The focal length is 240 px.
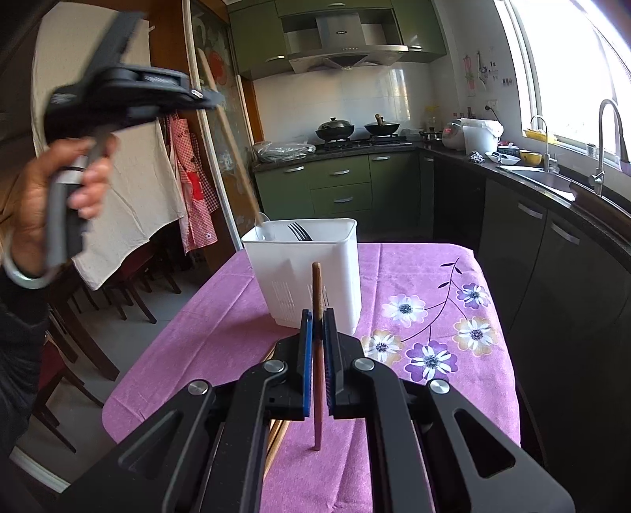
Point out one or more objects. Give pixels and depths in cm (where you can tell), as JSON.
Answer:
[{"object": "fork", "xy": [301, 230], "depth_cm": 32.3}, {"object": "purple flowered cloth", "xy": [434, 307], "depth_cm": 34.6}, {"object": "sink", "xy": [540, 178]}, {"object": "white holder", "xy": [306, 272]}]

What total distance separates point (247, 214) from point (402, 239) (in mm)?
1233

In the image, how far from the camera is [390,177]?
1.701 m

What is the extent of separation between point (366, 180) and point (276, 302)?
62.94 inches

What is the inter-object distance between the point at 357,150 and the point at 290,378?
178.7 centimetres

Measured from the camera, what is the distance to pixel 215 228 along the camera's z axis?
1.358 m

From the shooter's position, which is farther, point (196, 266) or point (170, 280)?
point (196, 266)

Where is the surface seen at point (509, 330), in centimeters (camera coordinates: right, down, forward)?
(83.0, 29.5, 75.0)

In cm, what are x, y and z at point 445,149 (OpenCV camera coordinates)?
(84.2, -71.0, 127.4)

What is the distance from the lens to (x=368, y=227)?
1.943 m

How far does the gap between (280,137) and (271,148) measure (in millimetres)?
426

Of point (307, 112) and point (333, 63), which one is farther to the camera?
point (307, 112)

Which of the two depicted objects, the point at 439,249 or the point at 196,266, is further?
the point at 196,266

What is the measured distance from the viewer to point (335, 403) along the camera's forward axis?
66 millimetres

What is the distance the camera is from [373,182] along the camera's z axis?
5.678 ft

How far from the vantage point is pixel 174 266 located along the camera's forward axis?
7.084 ft

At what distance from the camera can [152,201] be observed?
3.508 feet

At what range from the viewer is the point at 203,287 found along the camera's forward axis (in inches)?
20.49
